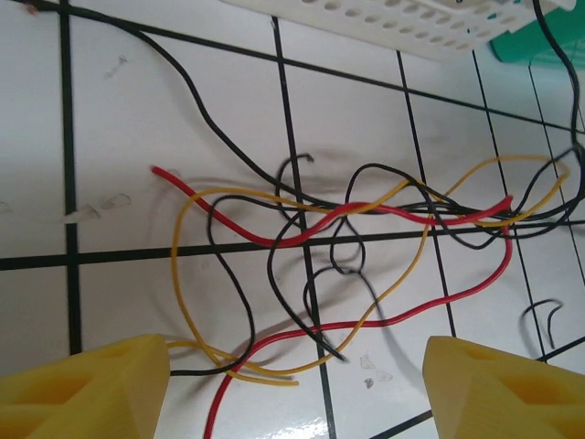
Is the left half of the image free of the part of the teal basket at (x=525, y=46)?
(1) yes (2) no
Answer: (1) yes
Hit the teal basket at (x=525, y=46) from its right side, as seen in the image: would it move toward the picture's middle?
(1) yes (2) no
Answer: (1) yes
